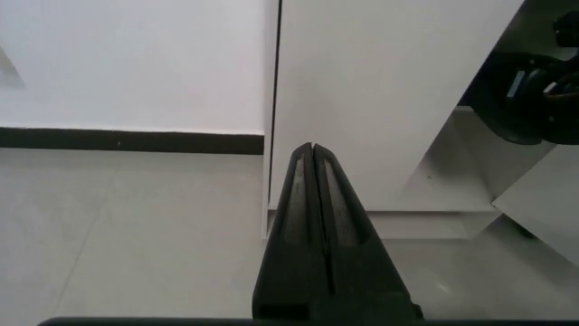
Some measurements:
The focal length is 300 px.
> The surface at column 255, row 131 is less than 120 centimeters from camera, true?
Yes
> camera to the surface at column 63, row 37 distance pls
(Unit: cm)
46.6
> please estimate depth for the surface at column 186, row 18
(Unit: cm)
45.7
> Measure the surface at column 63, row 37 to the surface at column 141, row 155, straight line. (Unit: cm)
22.5
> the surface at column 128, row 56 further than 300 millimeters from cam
Yes
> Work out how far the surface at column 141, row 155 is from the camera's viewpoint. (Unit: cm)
56.5
